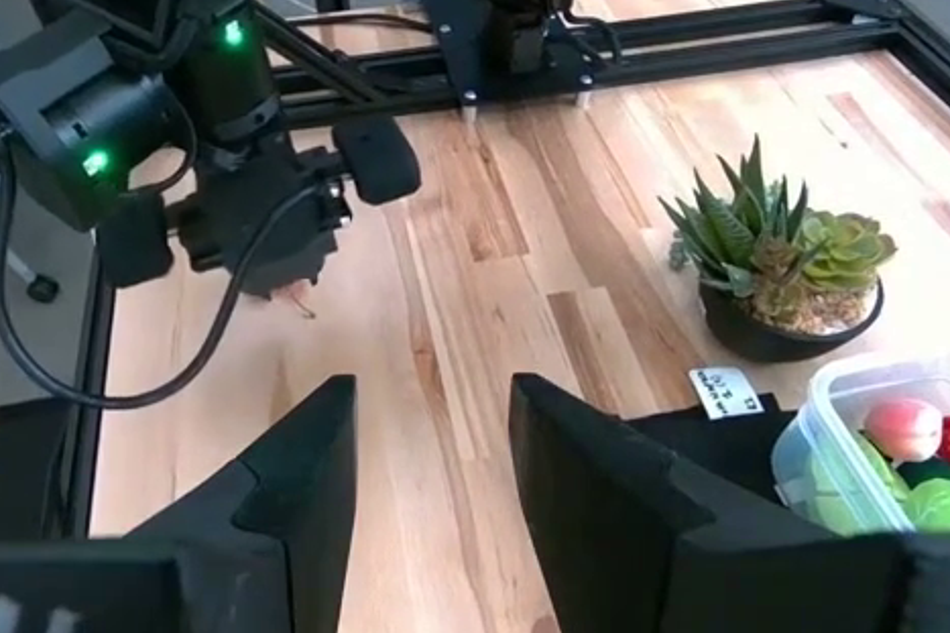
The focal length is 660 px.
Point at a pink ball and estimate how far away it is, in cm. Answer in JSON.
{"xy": [902, 426], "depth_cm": 34.5}
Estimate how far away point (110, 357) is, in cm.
46.3
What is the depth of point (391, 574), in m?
0.37
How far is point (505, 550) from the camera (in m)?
0.37
